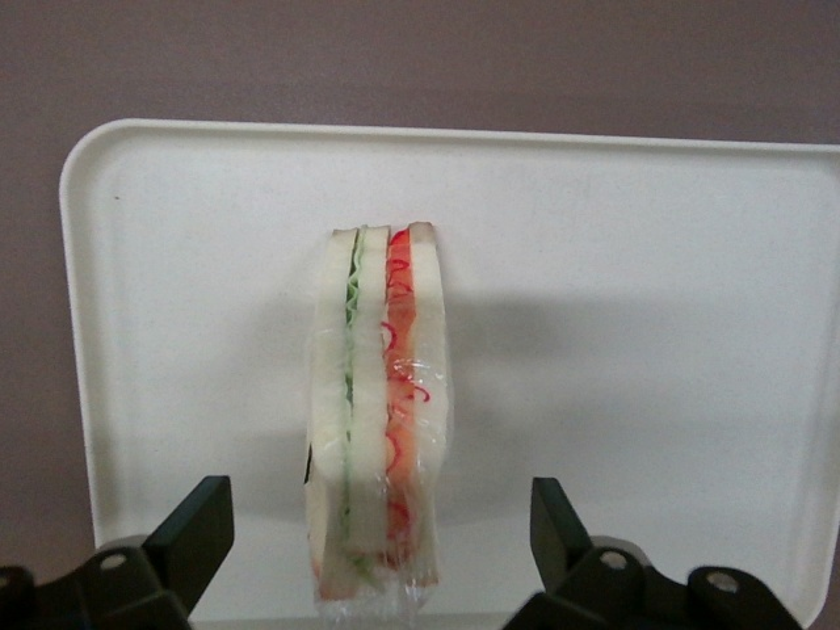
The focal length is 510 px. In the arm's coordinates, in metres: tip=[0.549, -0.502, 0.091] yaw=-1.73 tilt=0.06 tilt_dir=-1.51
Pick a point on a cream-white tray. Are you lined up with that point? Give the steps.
Cream-white tray: pixel (630, 263)
Where the gripper would land: (385, 484)
Offset right in the picture ≈ 0.118 m
Offset up in the picture ≈ 0.066 m
Picture right, in the arm's axes = (cos(yaw), sin(yaw)) = (cos(-1.73), sin(-1.73)) = (-0.159, -0.987)
Picture up, in the arm's axes = (-sin(yaw), cos(yaw)) = (0.987, -0.159)
Move = offset right * picture right + offset up * picture up = 0.118 * (-0.159, -0.987) + 0.066 * (0.987, -0.159) = (0.046, -0.127) m
Goal = tip + move = (0.549, -0.502) + (0.046, -0.127) = (0.595, -0.629) m
Distance to move = sqrt(0.046^2 + (-0.127)^2) = 0.135 m
Lined up (within 0.02 m)? 0.135 >= 0.02, so no
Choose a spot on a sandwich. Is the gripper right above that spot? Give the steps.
Sandwich: pixel (378, 414)
Where the gripper would land: (385, 484)
Offset right in the picture ≈ -0.002 m
Offset up in the picture ≈ 0.020 m
Picture right, in the arm's axes = (cos(yaw), sin(yaw)) = (cos(-1.73), sin(-1.73)) = (-0.159, -0.987)
Picture up, in the arm's axes = (-sin(yaw), cos(yaw)) = (0.987, -0.159)
Move = offset right * picture right + offset up * picture up = -0.002 * (-0.159, -0.987) + 0.020 * (0.987, -0.159) = (0.020, -0.001) m
Goal = tip + move = (0.549, -0.502) + (0.020, -0.001) = (0.569, -0.503) m
Distance to move = sqrt(0.020^2 + (-0.001)^2) = 0.02002 m
Lined up (within 0.02 m)? 0.02002 >= 0.02, so no
